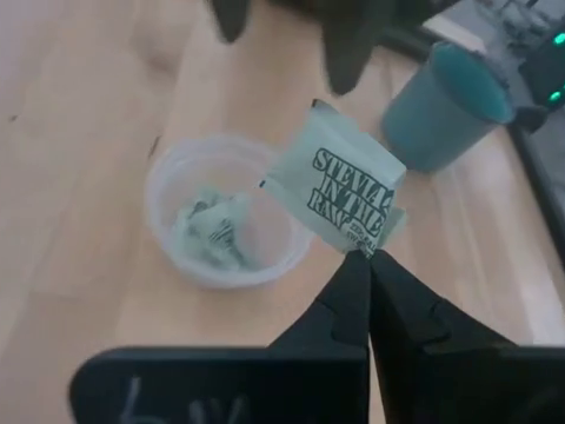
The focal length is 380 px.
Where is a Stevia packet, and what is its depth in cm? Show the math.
Pixel: (333, 191)
Endpoints: (309, 227), (372, 139)
Size in pixels = sqrt((372 - 309)^2 + (227 - 139)^2) = 108 px
True size: about 3.2 cm
Distance = focal length * true size / size in pixels = 380 * 3.2 / 108 = 11.3 cm
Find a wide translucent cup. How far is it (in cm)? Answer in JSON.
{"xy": [228, 224], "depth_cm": 26.7}
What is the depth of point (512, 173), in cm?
53.3
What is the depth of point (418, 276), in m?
0.351
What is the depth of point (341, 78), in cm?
14.1
